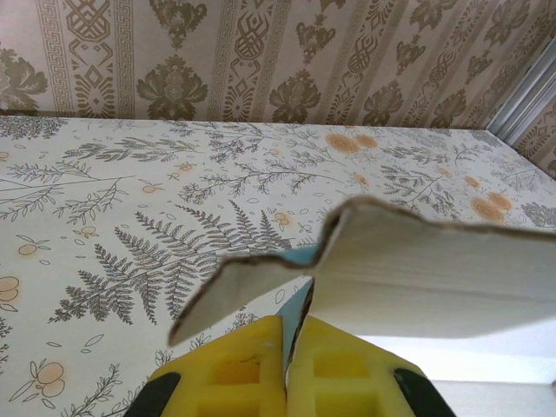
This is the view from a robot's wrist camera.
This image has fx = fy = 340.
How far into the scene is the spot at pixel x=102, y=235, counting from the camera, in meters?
0.223 m
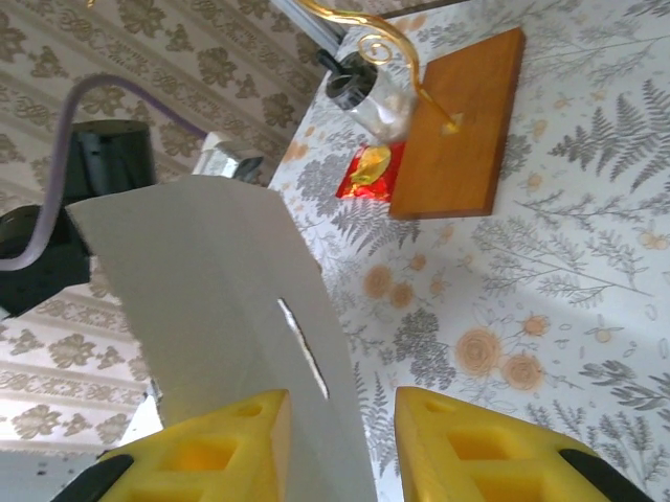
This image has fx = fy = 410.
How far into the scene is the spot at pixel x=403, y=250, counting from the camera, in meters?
0.459 m
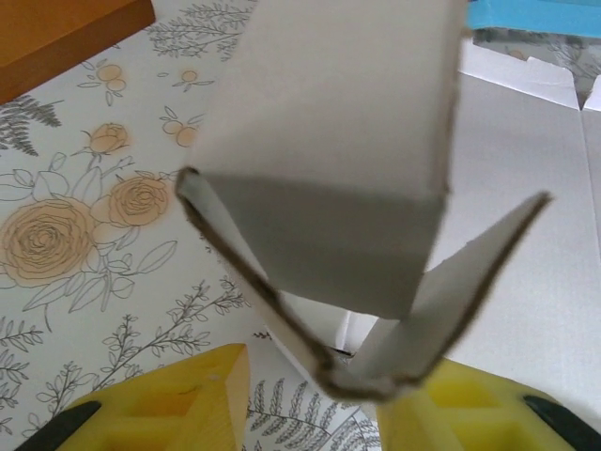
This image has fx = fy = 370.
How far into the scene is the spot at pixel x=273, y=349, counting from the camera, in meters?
0.154 m
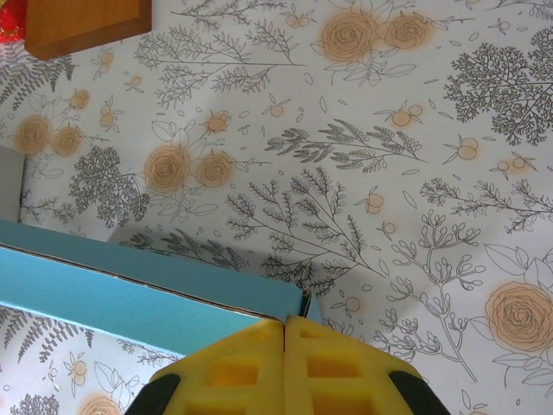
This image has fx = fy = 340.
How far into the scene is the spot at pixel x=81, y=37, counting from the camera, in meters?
0.296 m
